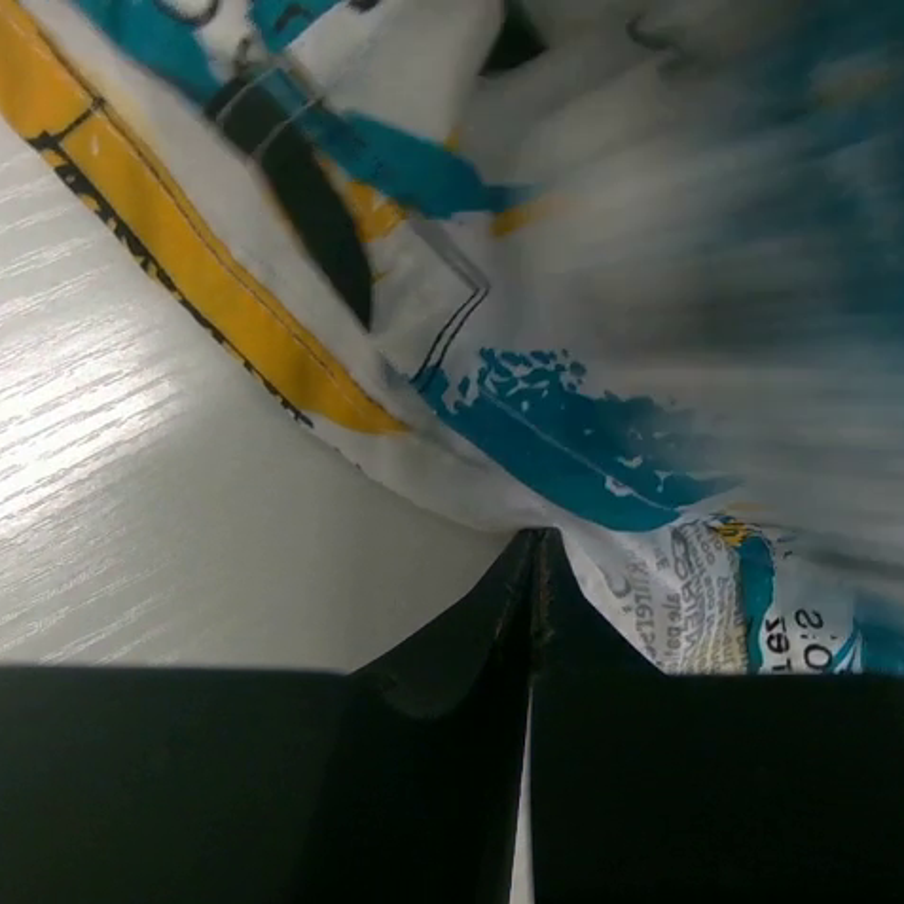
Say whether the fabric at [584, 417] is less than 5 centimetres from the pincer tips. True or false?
true

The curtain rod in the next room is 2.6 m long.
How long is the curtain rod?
2.6 m

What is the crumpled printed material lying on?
A pale, streaky-grained surface

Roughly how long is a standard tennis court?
A standard tennis court is about 23.8 metres long.

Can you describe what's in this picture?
A black gripper is at the edge of a crumpled, printed white, teal and yellow material lying on a pale surface with a streaky grain.

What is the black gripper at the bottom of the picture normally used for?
It is used for grasping and holding objects.

